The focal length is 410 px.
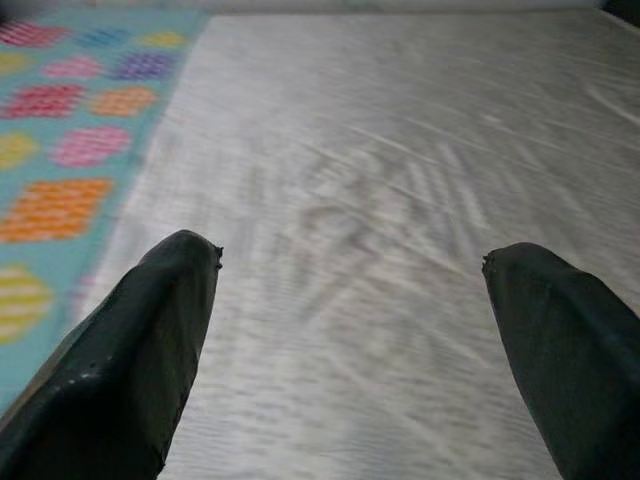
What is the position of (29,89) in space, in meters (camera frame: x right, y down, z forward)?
(-0.599, -0.301, 0.833)

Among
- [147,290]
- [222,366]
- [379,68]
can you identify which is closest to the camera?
[147,290]

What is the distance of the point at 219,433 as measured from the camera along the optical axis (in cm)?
36.2

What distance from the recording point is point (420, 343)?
0.426m

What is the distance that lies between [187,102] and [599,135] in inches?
30.65

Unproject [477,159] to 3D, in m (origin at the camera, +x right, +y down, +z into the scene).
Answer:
(0.260, -0.126, 0.668)

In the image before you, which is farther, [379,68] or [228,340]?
[379,68]

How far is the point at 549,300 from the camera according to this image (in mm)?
77

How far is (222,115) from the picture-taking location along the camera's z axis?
0.765 metres

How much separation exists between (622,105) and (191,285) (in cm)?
100.9

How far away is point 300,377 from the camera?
39.9 cm

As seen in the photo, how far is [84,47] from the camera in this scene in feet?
3.223

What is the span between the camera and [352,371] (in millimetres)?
404

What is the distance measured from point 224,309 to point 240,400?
10.8 centimetres

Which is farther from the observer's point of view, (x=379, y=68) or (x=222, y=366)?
(x=379, y=68)

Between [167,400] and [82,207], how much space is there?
601mm

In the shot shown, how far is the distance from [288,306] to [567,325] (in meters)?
0.401

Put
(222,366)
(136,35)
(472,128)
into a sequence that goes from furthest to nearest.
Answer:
(136,35), (472,128), (222,366)

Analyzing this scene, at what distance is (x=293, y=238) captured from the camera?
0.535 meters

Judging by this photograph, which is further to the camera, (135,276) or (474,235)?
(474,235)

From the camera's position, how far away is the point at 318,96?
82.2cm

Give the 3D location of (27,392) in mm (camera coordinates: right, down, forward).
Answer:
(-37, 20, 52)

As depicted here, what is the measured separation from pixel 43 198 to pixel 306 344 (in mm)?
462
